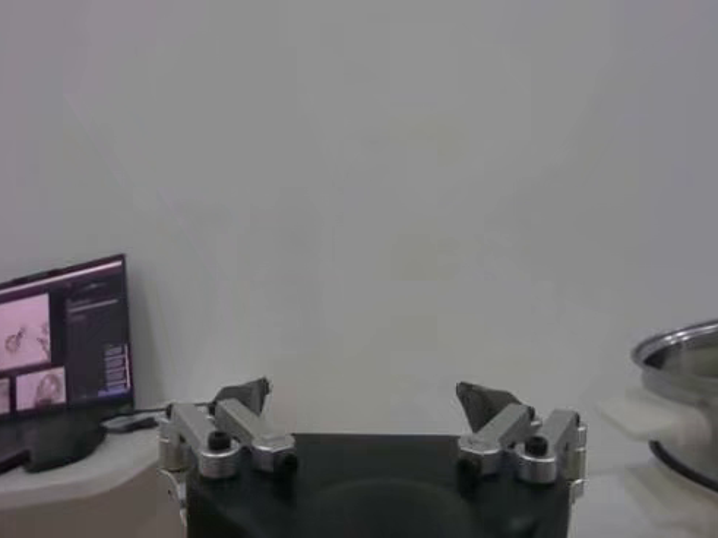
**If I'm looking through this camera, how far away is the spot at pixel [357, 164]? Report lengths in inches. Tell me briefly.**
The spot at pixel [357, 164] sits about 29.4 in away.

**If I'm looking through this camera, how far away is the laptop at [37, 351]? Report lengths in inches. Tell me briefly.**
31.1 in from the camera.

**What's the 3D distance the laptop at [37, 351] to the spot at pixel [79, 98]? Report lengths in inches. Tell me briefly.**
Roughly 17.8 in in a straight line.

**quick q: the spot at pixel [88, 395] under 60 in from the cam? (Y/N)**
Y

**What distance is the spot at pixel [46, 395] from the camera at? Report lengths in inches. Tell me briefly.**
I'd say 30.4 in.

